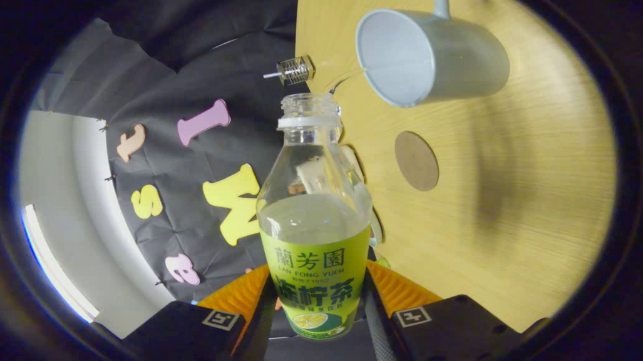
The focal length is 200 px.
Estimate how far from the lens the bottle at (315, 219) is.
Approx. 83 millimeters.
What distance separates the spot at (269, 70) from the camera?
Approx. 763 millimeters.
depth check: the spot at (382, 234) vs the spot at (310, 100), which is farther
The spot at (382, 234).
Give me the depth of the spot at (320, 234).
Approx. 81 millimeters.
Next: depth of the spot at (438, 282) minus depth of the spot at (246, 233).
Approx. -502 millimeters.
